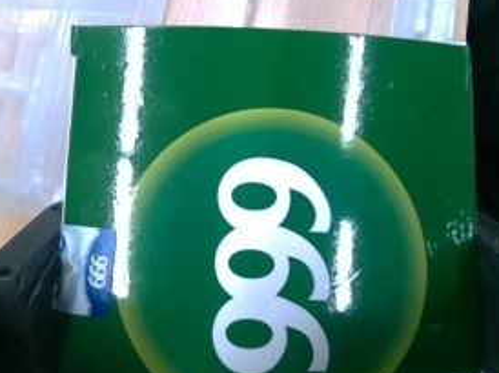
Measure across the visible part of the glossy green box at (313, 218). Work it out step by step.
True span: about 7.7 cm
Opposite edges: (64, 218), (474, 218)
Span in the image = 474 - 64 = 410 px
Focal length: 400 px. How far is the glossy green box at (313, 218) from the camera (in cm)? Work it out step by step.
Depth = focal length * true span / span in the image = 400 * 7.7 / 410 = 7.5 cm
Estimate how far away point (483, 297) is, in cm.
7.3
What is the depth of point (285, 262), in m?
0.073
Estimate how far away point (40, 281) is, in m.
0.071
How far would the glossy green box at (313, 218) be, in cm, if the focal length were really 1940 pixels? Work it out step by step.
Depth = focal length * true span / span in the image = 1940 * 7.7 / 410 = 36.4 cm
